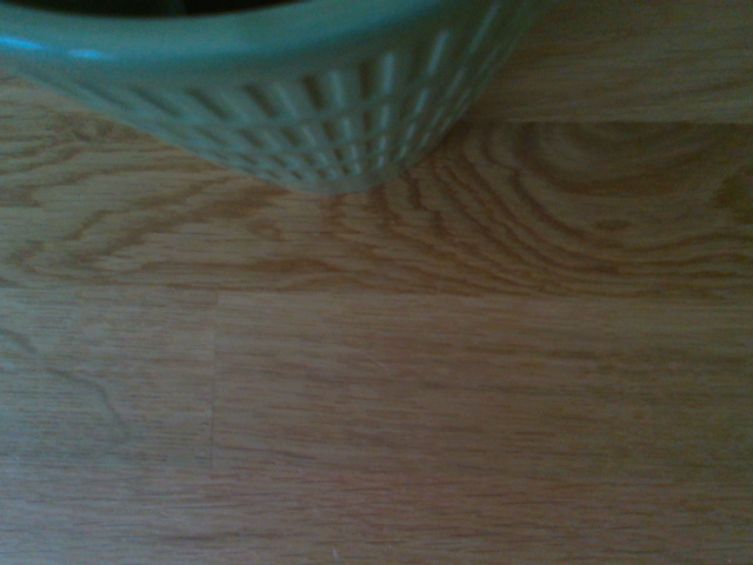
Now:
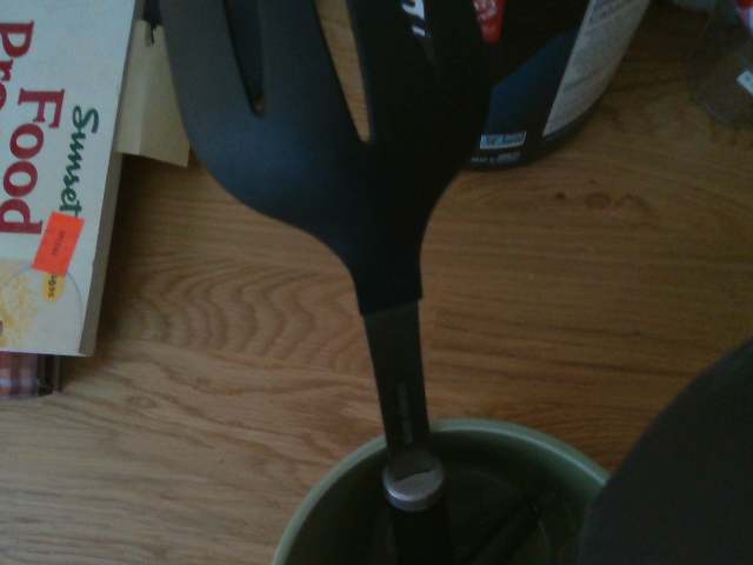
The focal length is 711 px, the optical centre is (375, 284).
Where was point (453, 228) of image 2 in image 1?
out of view
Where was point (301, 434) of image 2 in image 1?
out of view
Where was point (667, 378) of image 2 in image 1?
out of view
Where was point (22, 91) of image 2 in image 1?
out of view
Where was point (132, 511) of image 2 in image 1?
out of view
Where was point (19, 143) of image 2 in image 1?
out of view
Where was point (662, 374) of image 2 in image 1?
out of view
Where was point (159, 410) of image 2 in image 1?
out of view
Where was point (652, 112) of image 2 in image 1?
out of view
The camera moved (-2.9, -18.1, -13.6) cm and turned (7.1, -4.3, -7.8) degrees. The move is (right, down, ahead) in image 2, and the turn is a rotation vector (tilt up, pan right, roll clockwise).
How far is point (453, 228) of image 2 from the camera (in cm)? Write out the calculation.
In image 1: out of view, so can't triangulate
Depth ≈ 36.0 cm
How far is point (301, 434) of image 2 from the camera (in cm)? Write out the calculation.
In image 1: out of view, so can't triangulate
Depth ≈ 34.7 cm
